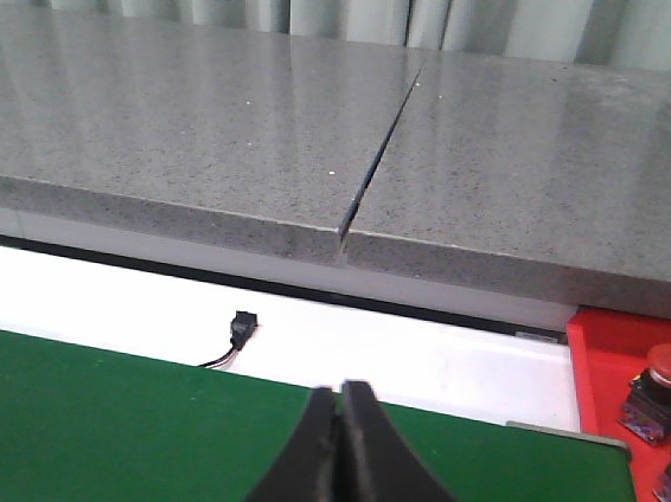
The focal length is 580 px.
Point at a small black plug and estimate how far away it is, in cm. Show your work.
Position in the image: (245, 322)
Endpoints: (233, 345), (249, 313)
Size in the image = √((249 - 233)² + (345 - 313)²) = 36 px
Actual size ≈ 3.5 cm
Depth = focal length · actual size / size in the image = 580 · 3.5 / 36 = 56.4 cm
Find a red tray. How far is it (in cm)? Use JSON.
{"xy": [608, 342], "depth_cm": 53.5}
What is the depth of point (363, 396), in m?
0.106
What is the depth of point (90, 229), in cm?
61.3
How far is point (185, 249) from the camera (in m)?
0.600
